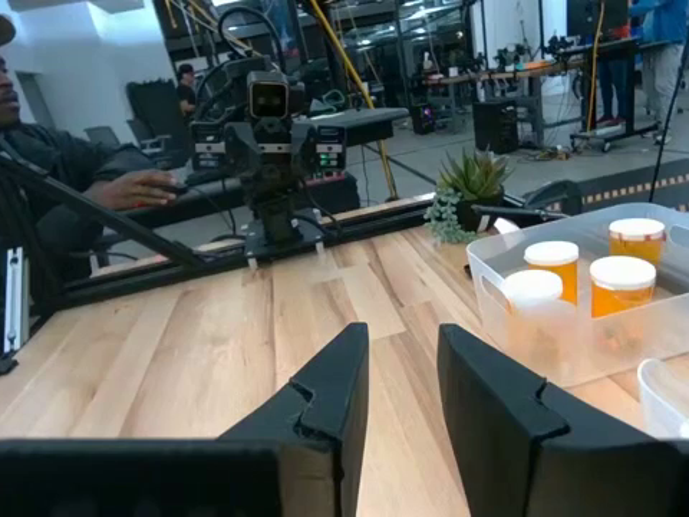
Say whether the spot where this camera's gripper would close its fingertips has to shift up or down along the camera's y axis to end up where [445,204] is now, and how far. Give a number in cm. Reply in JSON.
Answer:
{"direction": "up", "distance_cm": 9.7}

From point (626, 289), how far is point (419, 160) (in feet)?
15.440

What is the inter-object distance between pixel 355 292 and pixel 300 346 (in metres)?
0.122

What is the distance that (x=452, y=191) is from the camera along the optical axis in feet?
2.168

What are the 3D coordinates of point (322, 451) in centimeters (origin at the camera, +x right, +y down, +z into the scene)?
(-0.2, 2.1, 5.0)

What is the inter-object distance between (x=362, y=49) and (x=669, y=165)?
2859 mm

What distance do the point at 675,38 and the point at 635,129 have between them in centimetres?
84.8

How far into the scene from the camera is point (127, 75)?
13.947ft

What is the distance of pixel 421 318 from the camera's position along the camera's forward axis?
486 millimetres

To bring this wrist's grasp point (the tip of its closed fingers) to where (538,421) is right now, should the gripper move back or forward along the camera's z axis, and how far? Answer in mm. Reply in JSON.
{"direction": "back", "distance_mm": 47}

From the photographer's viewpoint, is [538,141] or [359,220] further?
[538,141]

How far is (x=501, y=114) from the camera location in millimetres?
4827

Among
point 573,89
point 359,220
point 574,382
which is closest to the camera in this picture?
point 574,382

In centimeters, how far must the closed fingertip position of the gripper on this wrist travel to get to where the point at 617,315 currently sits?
27.7

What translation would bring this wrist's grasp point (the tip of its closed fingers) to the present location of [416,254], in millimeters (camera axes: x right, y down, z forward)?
(87, -24, 541)

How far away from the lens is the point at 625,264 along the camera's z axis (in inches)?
13.90

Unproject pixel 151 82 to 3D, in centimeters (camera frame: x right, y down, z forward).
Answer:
(-170.5, -155.8, 418.3)

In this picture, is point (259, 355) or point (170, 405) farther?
point (259, 355)

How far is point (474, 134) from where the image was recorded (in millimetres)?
5160

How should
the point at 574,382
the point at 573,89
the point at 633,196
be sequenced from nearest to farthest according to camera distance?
the point at 574,382 < the point at 633,196 < the point at 573,89

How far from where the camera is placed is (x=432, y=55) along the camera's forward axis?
4534 mm

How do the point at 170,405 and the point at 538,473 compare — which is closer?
the point at 538,473

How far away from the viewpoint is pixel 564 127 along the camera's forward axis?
465.8 cm

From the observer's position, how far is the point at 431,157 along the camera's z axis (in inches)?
192.93

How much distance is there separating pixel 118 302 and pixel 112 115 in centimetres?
427.3

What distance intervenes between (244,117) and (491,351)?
21.36 inches

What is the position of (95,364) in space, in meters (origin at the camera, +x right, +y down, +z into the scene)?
(-0.281, 0.119, 0.534)
